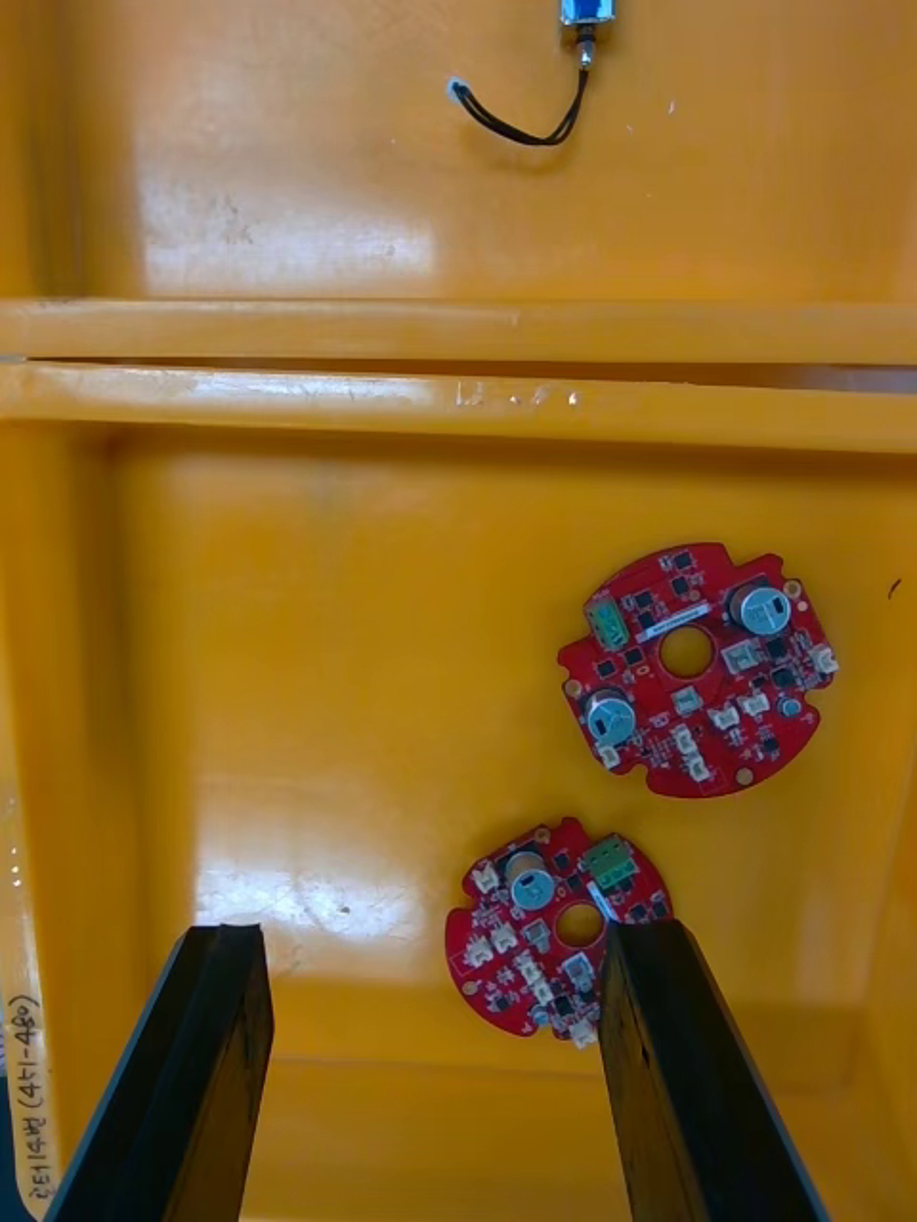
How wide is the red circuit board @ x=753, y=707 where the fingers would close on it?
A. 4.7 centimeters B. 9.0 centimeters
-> B
